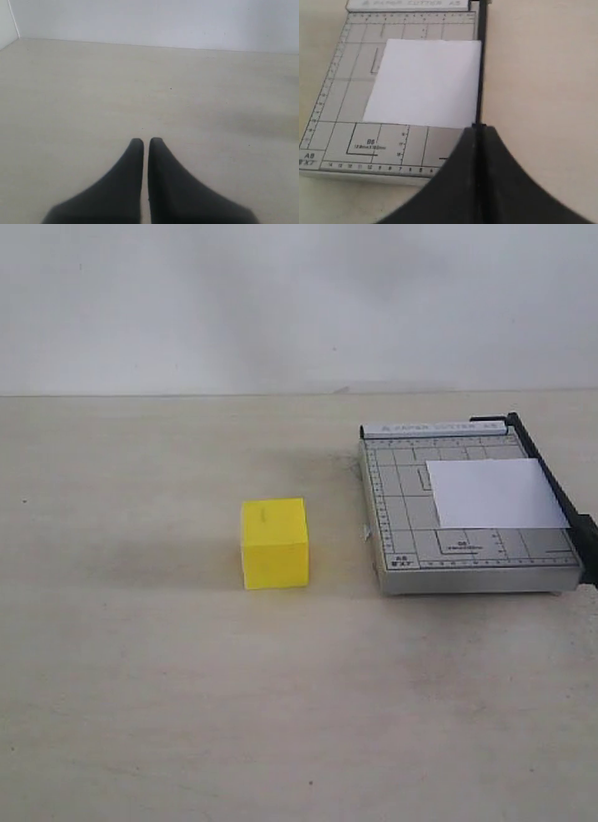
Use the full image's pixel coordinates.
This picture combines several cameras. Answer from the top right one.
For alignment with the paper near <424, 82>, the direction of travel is left.
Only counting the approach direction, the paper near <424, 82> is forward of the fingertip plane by 20 cm.
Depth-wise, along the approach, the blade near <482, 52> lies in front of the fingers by 22 cm.
